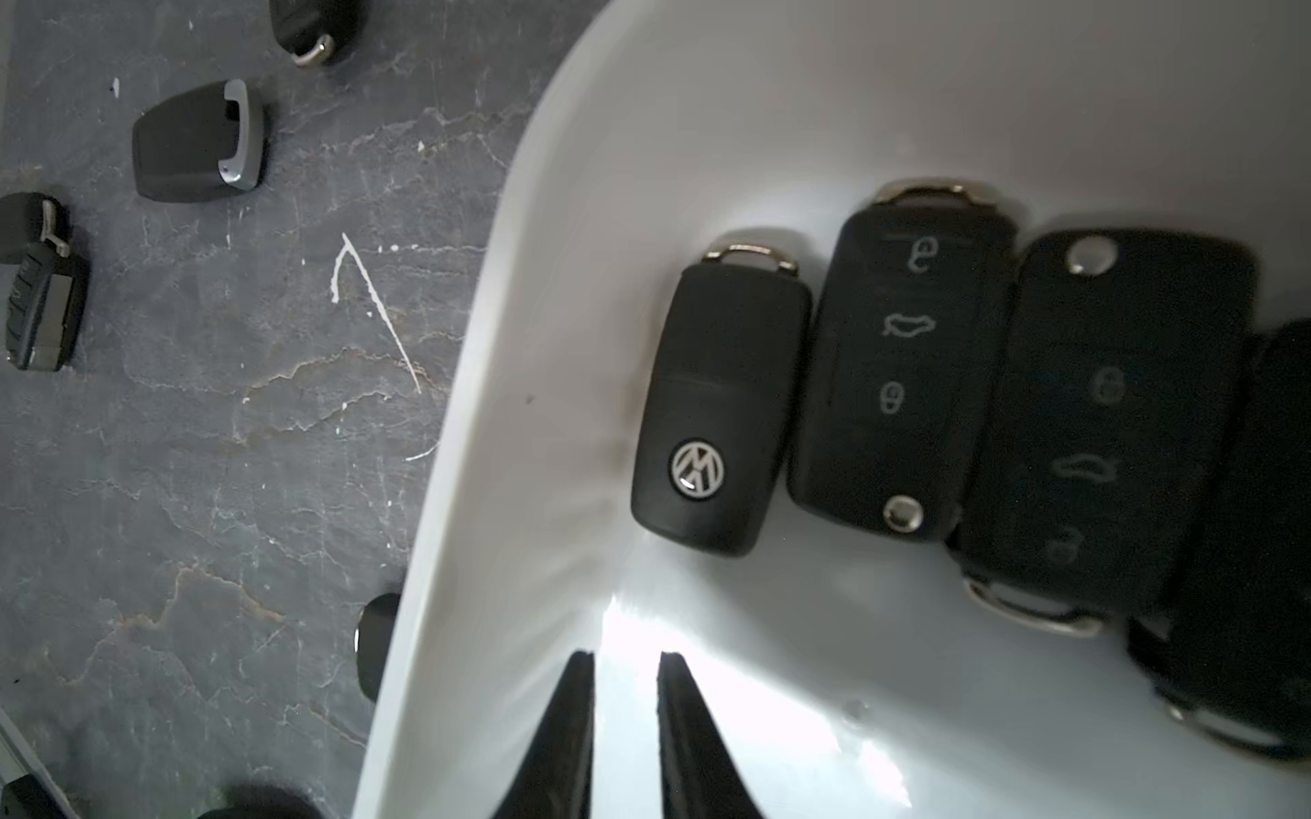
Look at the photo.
Operator: Relative to the white rounded plastic storage box at (489, 367), is the black car keys on the left or the right in the image?
Robot: right
Operator: Is the width of one of the black car keys small enough for fingers that open to 0.7 inches?
Robot: no
